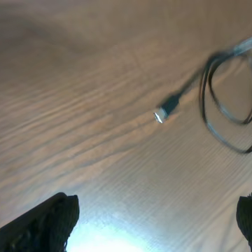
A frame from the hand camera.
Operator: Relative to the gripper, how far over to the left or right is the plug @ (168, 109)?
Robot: 1.4 cm right.
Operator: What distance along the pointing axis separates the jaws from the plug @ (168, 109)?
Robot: ~24.1 cm.
